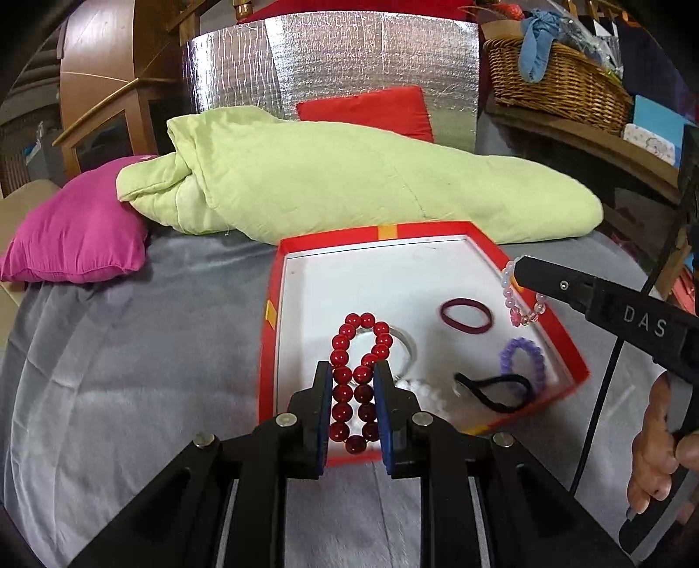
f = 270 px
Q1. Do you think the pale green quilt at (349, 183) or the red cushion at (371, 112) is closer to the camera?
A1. The pale green quilt is in front.

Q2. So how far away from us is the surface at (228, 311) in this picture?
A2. I'd estimate 28.8 cm.

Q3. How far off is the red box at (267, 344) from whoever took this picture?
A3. Its depth is about 21.9 cm.

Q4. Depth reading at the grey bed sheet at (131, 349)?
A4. Depth: 24.7 cm.

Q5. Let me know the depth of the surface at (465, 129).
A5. 75.4 cm or so.

